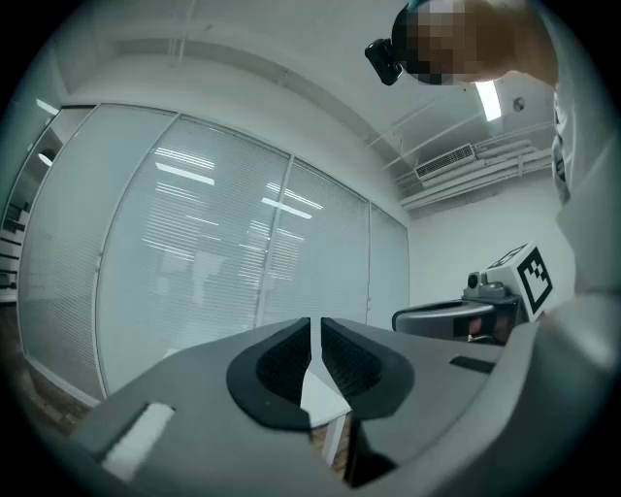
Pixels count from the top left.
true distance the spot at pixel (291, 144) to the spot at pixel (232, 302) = 1.51 metres
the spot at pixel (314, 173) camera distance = 1.39 metres
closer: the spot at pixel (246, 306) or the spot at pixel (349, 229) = the spot at pixel (246, 306)
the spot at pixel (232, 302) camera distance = 0.84 metres
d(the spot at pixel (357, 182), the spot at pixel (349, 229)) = 0.70 metres
